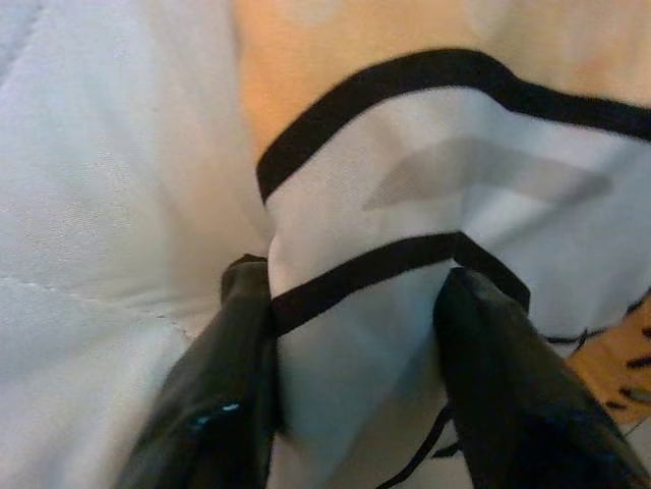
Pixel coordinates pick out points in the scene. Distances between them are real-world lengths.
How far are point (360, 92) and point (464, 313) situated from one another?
0.138ft

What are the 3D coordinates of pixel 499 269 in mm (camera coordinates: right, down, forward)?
(40, 5, 96)

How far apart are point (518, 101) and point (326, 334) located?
0.190ft

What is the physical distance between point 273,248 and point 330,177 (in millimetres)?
16

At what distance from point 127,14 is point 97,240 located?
46mm

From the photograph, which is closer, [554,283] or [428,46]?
[428,46]

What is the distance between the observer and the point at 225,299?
0.077 meters

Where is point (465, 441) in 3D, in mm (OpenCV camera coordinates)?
(24, 35, 74)

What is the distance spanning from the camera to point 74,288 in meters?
0.091

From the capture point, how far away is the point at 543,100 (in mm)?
83

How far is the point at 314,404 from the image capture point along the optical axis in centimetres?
7.6

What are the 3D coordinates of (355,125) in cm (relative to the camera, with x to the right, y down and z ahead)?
(0.4, -2.0, 6.8)

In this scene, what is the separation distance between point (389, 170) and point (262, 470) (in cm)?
5.2

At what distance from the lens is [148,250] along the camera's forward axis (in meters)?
0.094

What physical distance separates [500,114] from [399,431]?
0.067 metres

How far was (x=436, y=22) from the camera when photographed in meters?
0.068

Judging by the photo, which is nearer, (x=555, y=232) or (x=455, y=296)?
(x=455, y=296)

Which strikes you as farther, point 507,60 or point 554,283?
point 554,283

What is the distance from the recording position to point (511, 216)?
9.1 cm

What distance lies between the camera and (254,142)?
72 millimetres

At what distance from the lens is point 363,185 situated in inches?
2.72
